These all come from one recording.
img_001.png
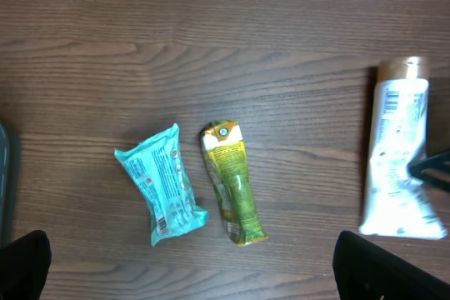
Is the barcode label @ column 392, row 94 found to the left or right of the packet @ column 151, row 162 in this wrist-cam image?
right
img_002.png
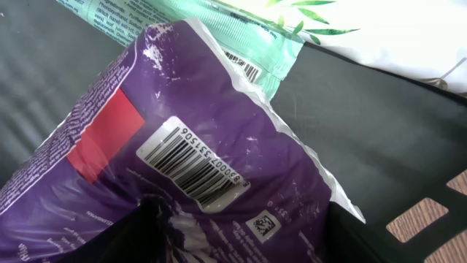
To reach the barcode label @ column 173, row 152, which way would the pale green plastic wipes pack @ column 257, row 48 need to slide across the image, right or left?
left
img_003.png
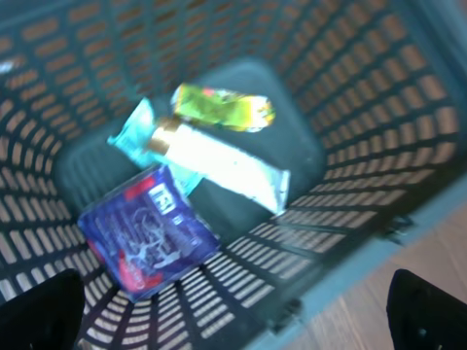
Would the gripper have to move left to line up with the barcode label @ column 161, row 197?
yes
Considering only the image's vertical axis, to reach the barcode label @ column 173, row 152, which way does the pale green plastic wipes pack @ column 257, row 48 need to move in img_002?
down
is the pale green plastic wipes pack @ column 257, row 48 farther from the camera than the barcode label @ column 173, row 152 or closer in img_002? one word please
farther
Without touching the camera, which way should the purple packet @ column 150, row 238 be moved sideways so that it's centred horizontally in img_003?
right
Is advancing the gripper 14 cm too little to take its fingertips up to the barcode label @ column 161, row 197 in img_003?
yes
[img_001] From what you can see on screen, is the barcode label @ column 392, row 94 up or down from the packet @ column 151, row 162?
up
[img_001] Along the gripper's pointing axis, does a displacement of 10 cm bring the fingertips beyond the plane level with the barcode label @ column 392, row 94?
no
